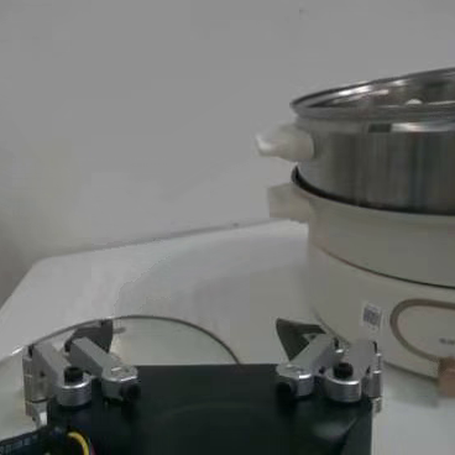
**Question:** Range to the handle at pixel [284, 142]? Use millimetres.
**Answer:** Approximately 350mm.

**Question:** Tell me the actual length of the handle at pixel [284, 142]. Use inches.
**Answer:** Approximately 1.9in.

